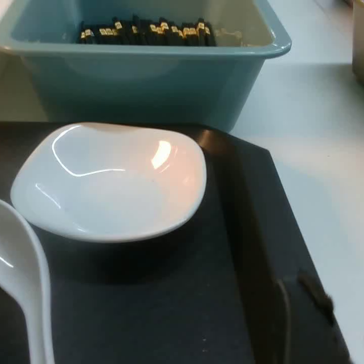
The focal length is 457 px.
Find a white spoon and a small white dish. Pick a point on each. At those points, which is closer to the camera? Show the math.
White spoon: pixel (10, 257), depth: about 27.3 cm
Small white dish: pixel (111, 187), depth: about 32.9 cm
Comparison: 27.3 < 32.9
Answer: white spoon
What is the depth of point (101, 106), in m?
0.391
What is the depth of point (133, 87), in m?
0.375
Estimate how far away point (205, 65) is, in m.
0.361
